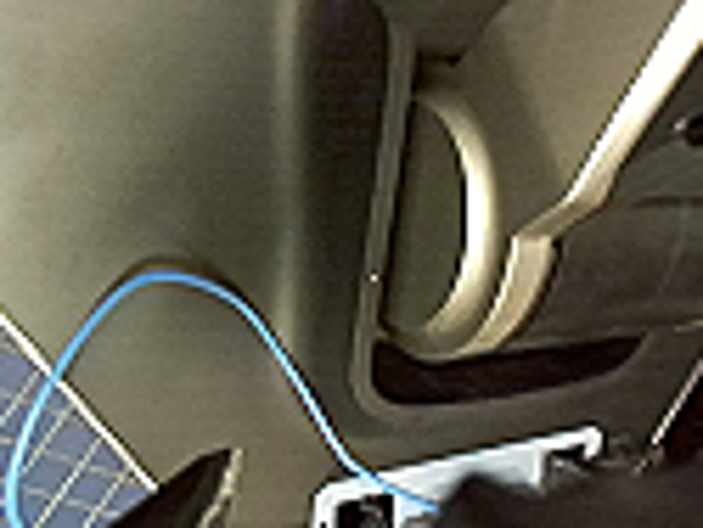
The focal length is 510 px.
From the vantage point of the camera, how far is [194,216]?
223 mm

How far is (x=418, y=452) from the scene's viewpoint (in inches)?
12.11

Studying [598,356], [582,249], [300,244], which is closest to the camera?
[582,249]

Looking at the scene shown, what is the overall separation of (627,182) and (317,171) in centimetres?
12.3

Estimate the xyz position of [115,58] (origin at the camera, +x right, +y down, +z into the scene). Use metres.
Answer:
(-0.096, -0.083, 0.197)

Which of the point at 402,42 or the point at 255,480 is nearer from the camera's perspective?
the point at 402,42

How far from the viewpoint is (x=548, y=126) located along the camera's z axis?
16.7 cm

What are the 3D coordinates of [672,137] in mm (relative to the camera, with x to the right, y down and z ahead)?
(88, -35, 148)

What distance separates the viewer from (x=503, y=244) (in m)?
0.185

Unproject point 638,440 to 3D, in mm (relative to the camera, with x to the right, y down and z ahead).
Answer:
(215, 134, 399)

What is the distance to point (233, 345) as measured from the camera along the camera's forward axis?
24.3 cm

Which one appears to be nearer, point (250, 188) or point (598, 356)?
point (250, 188)

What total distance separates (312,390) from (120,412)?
3.73 inches

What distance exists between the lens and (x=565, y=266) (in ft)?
0.632

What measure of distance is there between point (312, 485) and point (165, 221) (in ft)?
0.553

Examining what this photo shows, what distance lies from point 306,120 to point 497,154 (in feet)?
0.293

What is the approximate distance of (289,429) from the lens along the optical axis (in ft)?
0.875

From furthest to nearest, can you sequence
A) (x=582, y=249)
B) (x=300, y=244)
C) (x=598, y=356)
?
(x=598, y=356)
(x=300, y=244)
(x=582, y=249)

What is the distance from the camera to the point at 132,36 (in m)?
0.199

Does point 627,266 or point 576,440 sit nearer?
point 627,266

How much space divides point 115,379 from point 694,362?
1.358 feet

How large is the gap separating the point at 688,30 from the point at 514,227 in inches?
2.74

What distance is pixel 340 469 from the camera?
28.6 cm
